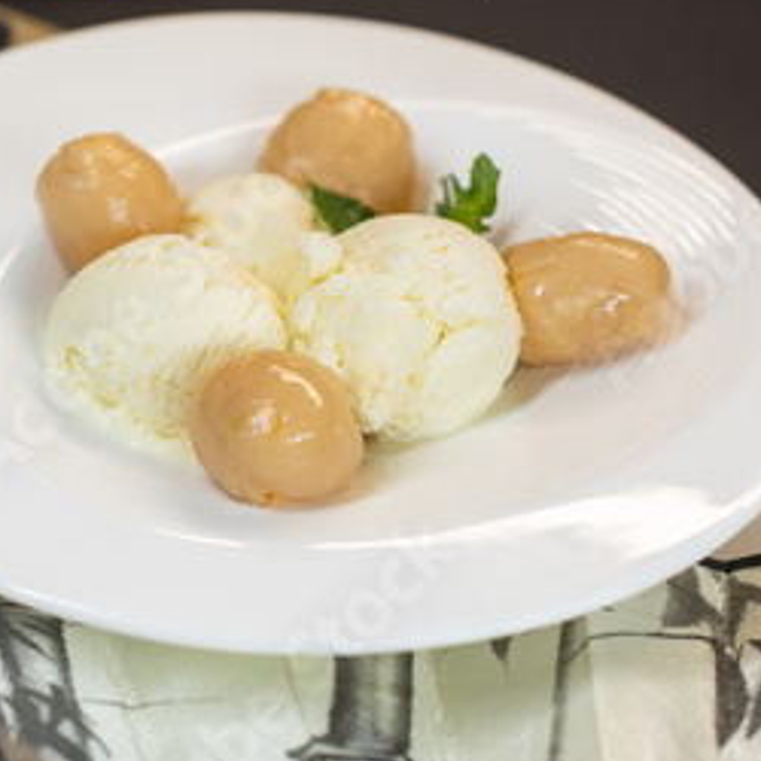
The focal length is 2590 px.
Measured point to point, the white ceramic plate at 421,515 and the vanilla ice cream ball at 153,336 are 0.085 m apart.
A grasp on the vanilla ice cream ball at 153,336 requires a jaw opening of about 0.057 m.
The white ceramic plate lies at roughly 0.597 m from the camera.
